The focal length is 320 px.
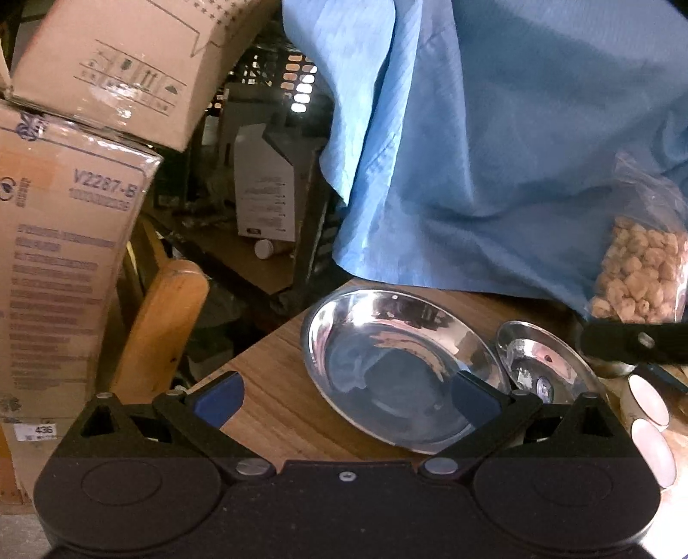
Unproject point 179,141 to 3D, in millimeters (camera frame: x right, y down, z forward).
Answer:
(-137, -128, 215)

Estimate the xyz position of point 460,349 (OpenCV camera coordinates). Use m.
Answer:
(0.091, 0.042, 0.246)

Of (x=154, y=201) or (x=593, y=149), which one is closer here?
(x=593, y=149)

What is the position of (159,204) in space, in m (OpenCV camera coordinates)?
(-0.314, -0.156, 0.460)

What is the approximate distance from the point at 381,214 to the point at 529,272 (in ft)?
0.614

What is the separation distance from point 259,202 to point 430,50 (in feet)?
0.884

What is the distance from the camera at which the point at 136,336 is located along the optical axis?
20.7cm

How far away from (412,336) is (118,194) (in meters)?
0.250

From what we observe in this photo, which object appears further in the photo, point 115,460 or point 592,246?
point 592,246

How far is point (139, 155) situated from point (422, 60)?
25.4 centimetres

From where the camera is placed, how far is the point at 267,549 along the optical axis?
0.037 meters

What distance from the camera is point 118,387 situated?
215 mm

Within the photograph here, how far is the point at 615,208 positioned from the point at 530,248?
14.1 centimetres

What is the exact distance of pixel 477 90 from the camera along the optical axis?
27.6 cm

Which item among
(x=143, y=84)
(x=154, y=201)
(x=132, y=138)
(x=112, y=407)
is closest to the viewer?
(x=112, y=407)

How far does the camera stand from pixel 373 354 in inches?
9.24

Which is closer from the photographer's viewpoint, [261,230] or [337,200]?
[337,200]

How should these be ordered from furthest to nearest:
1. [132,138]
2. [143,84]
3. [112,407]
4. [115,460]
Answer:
[132,138] → [143,84] → [112,407] → [115,460]

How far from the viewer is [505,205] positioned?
353 millimetres

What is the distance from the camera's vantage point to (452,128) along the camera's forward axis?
281 millimetres

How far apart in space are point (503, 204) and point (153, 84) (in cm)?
38.5

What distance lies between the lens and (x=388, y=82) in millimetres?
219

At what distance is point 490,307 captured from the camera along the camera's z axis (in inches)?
14.47
